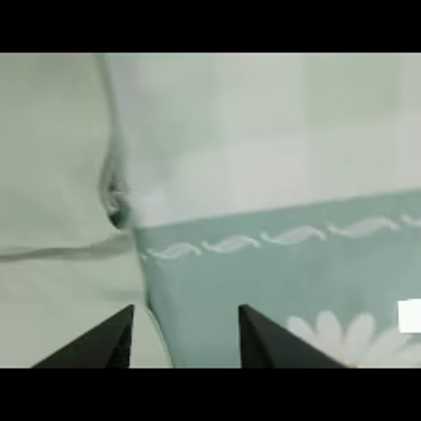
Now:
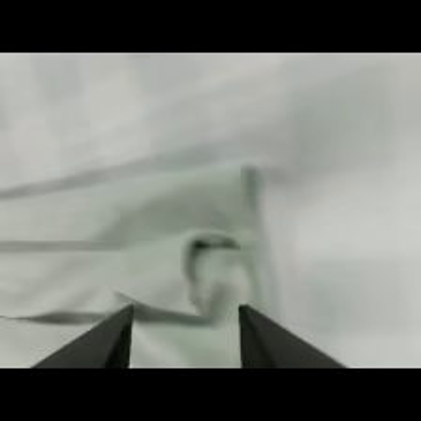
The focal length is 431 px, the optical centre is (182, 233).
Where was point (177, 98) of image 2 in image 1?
out of view
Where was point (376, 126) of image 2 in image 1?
out of view
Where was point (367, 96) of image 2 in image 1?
out of view
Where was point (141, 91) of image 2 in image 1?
out of view
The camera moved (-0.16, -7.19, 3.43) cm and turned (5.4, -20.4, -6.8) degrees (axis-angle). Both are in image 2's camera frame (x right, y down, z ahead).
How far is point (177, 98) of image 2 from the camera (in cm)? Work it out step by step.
Match in image 1: out of view, so can't triangulate
Depth by eye ≈ 22.0 cm
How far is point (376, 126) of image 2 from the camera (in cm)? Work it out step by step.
Match in image 1: out of view, so can't triangulate
Depth by eye ≈ 16.8 cm
